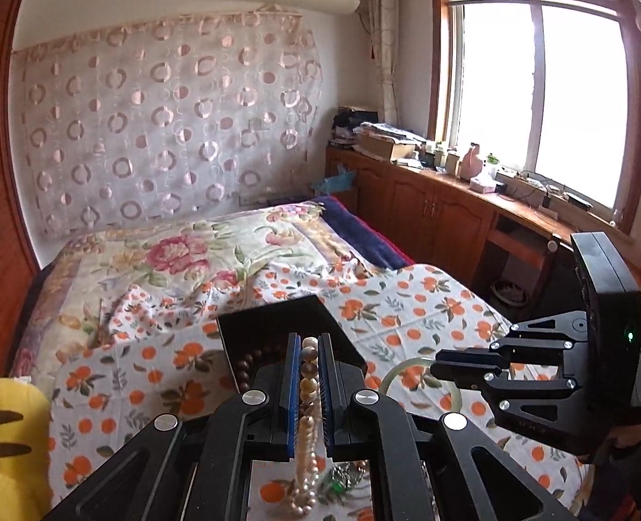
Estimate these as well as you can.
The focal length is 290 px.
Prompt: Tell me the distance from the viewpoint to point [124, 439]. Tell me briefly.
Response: The camera is 0.20 m from point [124, 439].

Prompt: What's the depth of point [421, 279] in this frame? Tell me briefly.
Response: Somewhere near 0.51 m.

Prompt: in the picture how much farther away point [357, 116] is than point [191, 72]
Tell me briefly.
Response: 0.52 m behind.

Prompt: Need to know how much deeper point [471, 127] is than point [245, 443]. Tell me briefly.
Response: Point [471, 127] is 1.59 m farther back.

